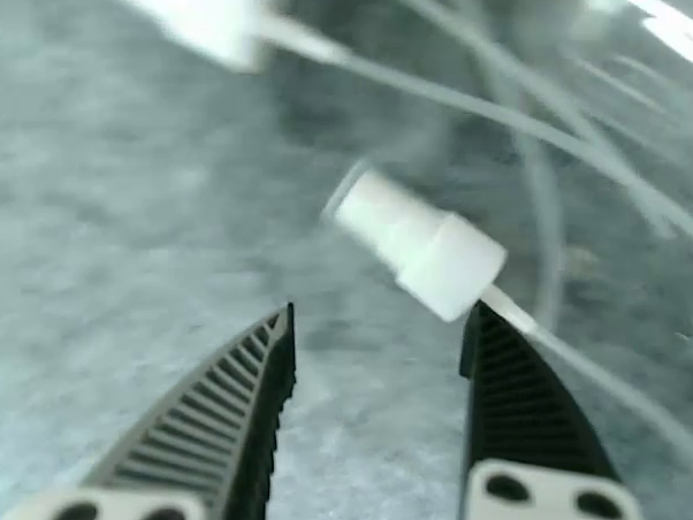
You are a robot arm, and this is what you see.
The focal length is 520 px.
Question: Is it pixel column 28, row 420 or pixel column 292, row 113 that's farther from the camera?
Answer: pixel column 28, row 420

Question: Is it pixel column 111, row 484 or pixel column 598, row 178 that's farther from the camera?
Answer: pixel column 598, row 178

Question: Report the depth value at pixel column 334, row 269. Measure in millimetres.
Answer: 147

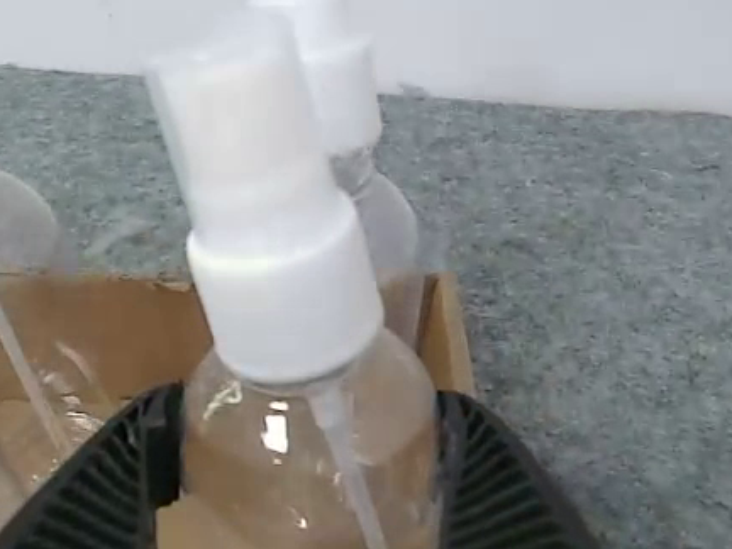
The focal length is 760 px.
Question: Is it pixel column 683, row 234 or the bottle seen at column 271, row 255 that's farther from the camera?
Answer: pixel column 683, row 234

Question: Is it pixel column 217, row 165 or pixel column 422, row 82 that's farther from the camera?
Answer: pixel column 422, row 82

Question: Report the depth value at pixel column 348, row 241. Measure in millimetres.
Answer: 100

